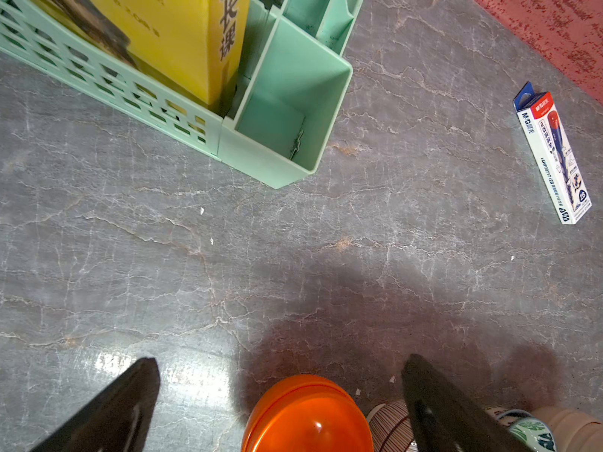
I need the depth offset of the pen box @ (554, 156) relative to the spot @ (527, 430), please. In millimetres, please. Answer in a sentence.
The front-to-back separation from the spot @ (527, 430) back to the pen box @ (554, 156) is 63mm.
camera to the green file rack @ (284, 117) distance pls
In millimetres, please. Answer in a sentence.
Looking through the camera, the green file rack @ (284, 117) is about 261mm away.
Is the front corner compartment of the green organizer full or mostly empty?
It is mostly empty, with just a small thin item at the bottom.
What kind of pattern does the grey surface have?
Marble-like veins and cracks
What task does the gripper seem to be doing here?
It isn't clear, but the open gripper is over a table of household items and may be about to pick something up.
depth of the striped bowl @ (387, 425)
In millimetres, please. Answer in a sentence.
The range from the camera to the striped bowl @ (387, 425) is 254mm.
